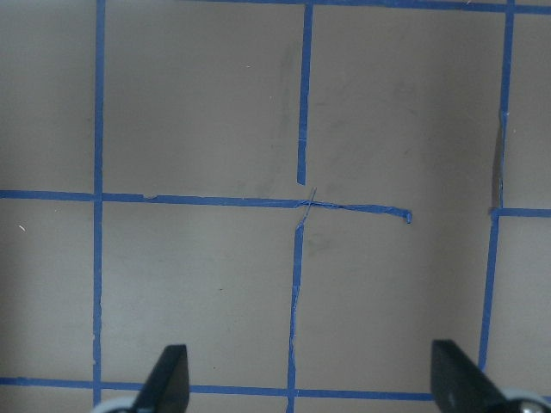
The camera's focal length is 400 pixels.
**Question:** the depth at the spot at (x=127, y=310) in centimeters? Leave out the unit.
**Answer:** 49.3

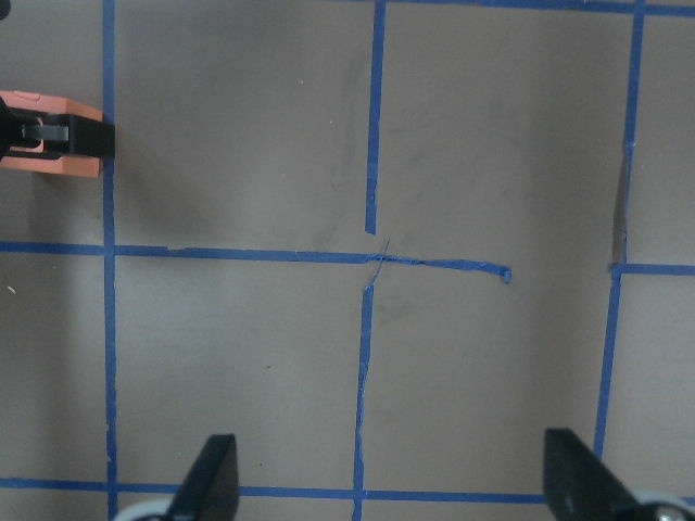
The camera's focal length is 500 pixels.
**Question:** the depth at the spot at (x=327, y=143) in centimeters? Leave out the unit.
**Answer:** 46.2

